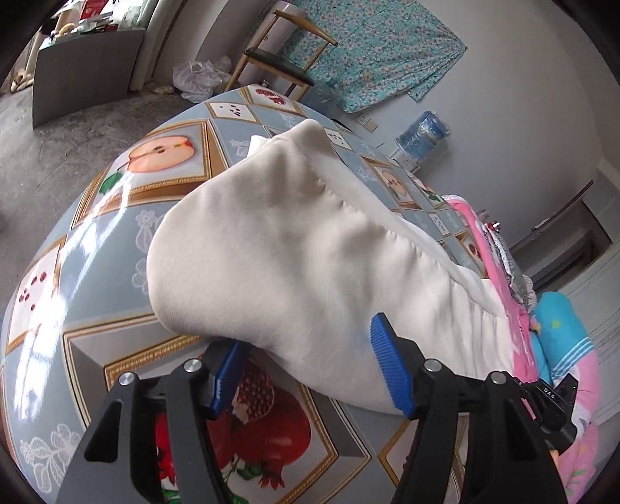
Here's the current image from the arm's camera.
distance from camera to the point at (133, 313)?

89 mm

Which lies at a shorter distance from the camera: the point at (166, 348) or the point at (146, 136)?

the point at (166, 348)

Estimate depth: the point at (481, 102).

1207 mm

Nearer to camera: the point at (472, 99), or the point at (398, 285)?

the point at (398, 285)

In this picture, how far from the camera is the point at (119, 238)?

103 mm

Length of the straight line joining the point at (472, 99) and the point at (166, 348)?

2201 mm

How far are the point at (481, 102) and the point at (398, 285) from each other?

2105 mm

